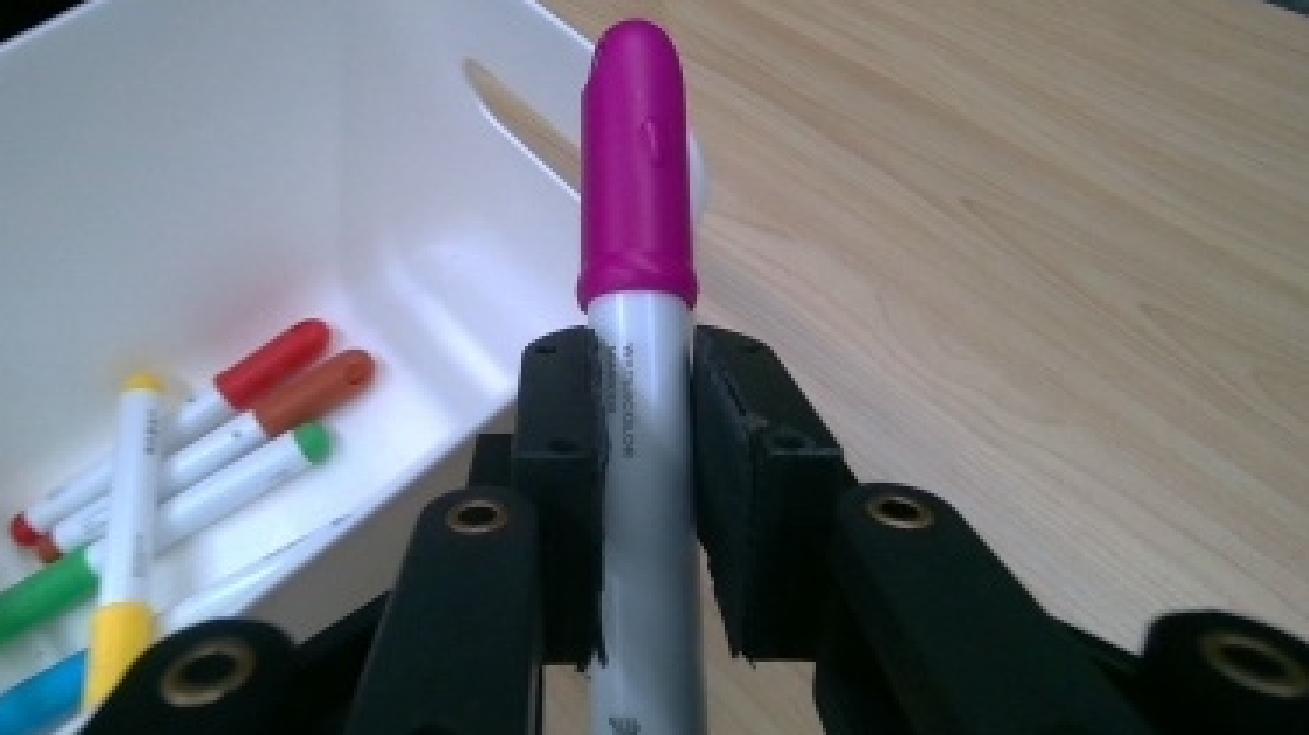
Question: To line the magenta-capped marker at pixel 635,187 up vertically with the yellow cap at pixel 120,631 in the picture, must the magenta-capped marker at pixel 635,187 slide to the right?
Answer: No

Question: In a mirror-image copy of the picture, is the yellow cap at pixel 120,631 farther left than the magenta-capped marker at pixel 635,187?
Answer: No

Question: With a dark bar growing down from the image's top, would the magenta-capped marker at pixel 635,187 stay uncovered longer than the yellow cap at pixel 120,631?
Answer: No

